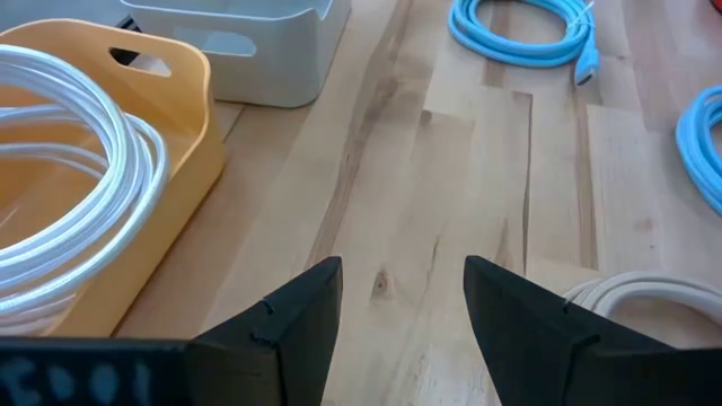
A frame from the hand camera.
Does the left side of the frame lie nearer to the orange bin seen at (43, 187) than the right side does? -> yes
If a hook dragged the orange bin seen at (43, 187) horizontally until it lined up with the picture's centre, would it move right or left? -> right
